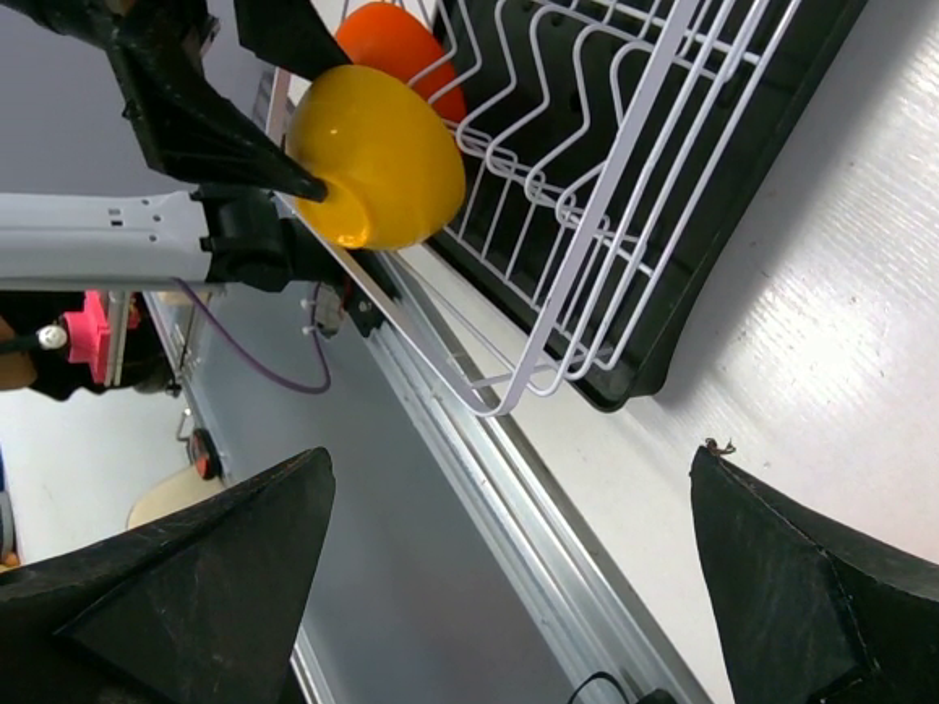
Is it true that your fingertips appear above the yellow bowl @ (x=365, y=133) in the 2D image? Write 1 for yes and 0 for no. 0.
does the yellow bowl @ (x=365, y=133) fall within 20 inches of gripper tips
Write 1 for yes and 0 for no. 1
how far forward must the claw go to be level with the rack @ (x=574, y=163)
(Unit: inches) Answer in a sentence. In the pointing direction, the distance still to close between the jaws and the rack @ (x=574, y=163) is 10.1 inches.
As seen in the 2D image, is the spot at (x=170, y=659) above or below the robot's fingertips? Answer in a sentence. In the 2D image, the spot at (x=170, y=659) is below the robot's fingertips.
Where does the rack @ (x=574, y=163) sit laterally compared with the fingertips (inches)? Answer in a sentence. To line the gripper up with the rack @ (x=574, y=163), it needs to move 1.1 inches to the right.
